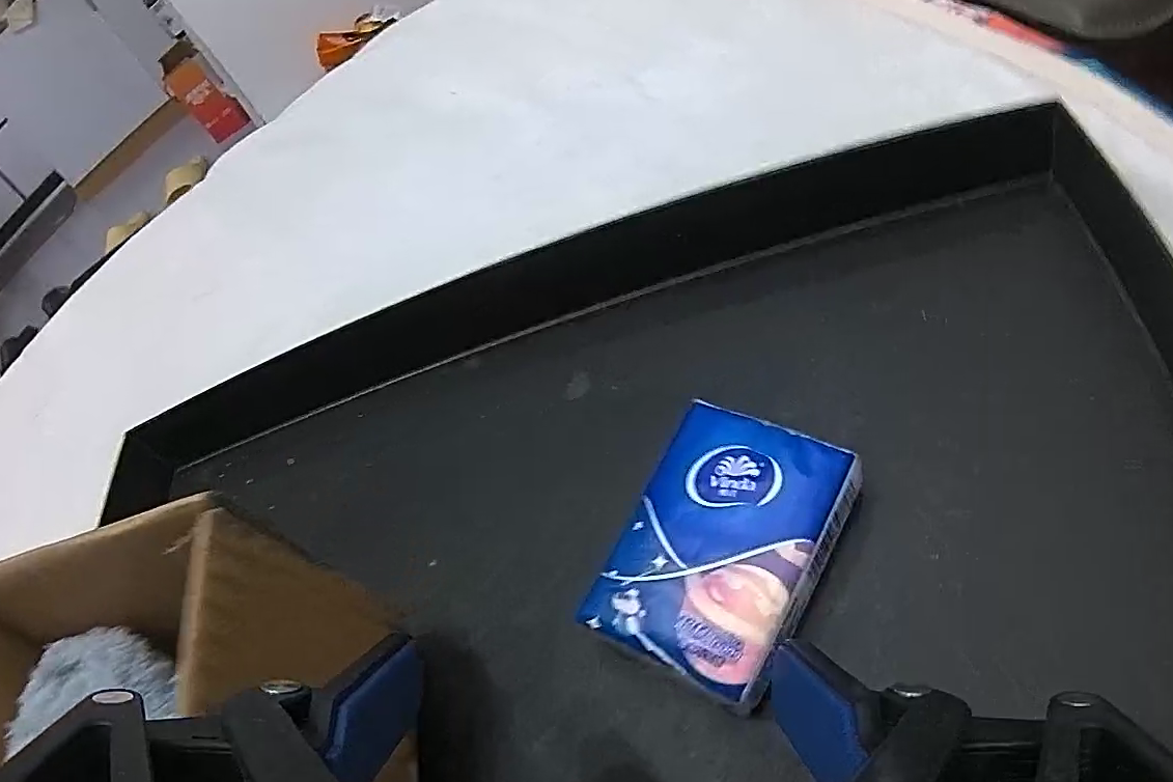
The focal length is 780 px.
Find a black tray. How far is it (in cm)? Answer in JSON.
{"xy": [1091, 359], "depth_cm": 17.7}
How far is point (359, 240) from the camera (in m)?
0.35
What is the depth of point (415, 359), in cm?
26.3
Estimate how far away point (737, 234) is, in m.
0.23
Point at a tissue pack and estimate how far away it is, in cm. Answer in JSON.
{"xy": [718, 548], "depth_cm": 17.4}
